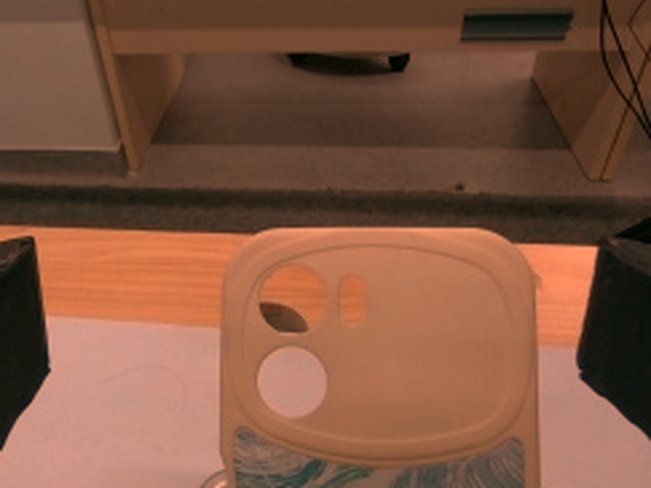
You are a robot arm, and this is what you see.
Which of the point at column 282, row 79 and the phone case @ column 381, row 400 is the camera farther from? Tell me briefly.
My answer is the point at column 282, row 79.
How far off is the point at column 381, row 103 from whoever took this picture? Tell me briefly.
It's roughly 1797 millimetres from the lens.
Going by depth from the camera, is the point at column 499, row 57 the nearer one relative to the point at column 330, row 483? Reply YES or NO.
NO
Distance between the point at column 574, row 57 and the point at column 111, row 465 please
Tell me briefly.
1647 millimetres
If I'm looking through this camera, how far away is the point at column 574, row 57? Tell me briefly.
About 1589 millimetres.
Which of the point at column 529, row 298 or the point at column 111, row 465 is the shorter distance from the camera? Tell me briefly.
It looks like the point at column 529, row 298 is nearer.
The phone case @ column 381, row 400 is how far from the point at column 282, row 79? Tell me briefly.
Roughly 1867 millimetres in a straight line.
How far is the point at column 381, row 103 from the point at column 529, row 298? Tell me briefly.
1705 millimetres or so.
